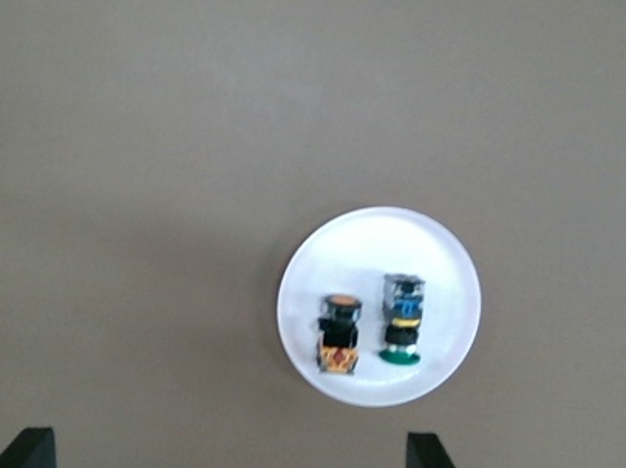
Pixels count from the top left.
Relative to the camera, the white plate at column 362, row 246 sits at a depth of 547 millimeters.
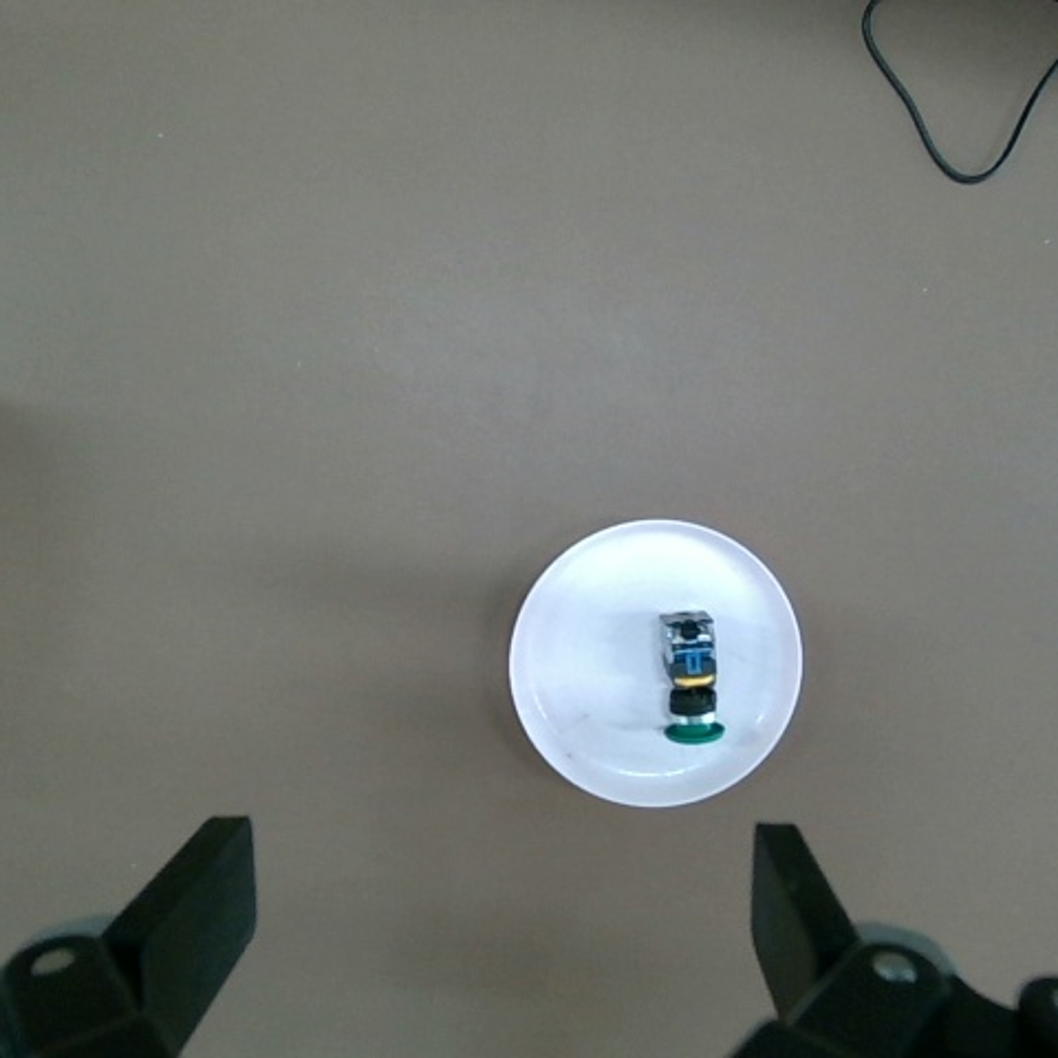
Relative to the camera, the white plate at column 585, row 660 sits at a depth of 549 millimeters.
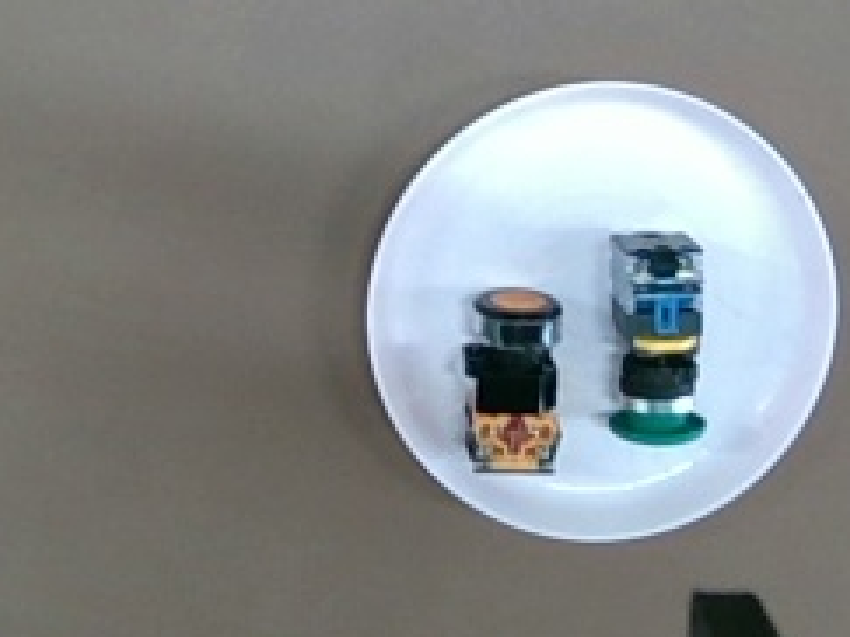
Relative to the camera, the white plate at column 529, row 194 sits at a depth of 536 millimeters.
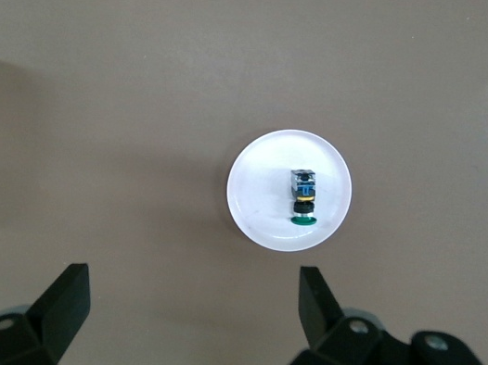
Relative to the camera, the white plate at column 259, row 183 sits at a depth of 546 millimeters.
